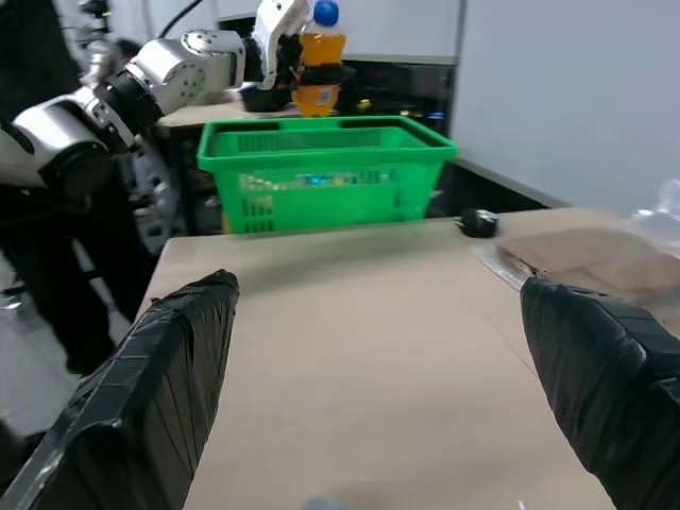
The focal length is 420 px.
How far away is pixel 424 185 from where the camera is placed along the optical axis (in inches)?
26.50

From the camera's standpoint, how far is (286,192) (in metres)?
0.632

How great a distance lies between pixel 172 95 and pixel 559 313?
40.3 centimetres

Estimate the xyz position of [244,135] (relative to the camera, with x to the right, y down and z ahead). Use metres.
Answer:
(-0.160, -0.214, 0.741)

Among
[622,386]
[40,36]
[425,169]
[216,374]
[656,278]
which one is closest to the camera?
[622,386]

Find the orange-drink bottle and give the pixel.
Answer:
[320, 54]

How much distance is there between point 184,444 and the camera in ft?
0.224

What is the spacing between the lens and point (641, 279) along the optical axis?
1.472 ft

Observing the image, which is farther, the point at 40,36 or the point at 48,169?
the point at 40,36

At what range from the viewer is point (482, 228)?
61.8 cm

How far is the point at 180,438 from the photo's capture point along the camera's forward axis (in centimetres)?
6.7

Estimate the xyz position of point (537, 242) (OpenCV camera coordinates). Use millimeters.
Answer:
(264, -17, 545)

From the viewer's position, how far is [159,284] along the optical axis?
525 millimetres

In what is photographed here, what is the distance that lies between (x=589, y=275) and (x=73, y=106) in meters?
0.545

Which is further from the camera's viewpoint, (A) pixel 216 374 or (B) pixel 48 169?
(B) pixel 48 169

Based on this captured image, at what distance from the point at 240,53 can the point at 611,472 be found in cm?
45.4

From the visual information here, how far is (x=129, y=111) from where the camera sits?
1.243ft

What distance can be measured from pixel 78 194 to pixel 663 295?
57.5 cm
